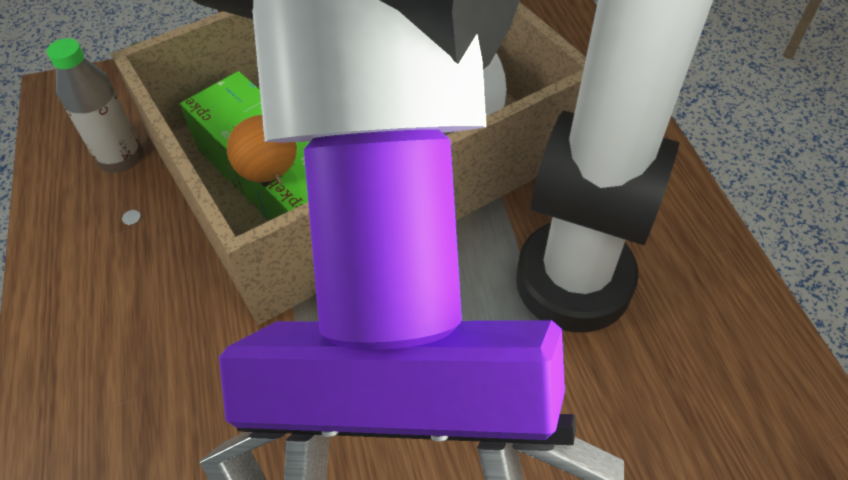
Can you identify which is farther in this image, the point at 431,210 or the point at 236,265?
the point at 236,265

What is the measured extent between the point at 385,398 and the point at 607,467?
6.7cm

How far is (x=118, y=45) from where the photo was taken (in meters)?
2.081

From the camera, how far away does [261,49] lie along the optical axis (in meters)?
0.194

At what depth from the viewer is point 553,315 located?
65.3cm

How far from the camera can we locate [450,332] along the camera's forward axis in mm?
211

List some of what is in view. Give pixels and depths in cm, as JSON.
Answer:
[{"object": "bottle", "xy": [94, 108], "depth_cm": 72.3}]

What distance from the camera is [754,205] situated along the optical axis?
1695 mm

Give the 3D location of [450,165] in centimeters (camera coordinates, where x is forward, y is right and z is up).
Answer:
(20.9, 0.8, 2.2)

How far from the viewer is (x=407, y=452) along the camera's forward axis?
0.606 meters

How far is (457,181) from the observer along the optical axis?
699 millimetres

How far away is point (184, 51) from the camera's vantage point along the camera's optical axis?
765mm

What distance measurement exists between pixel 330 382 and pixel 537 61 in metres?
0.631

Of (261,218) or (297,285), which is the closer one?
(297,285)

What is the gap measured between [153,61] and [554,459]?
686mm

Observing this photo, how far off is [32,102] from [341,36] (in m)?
0.833

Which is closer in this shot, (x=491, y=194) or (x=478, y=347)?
(x=478, y=347)

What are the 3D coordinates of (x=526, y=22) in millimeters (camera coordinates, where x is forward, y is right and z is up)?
(757, 109, 231)
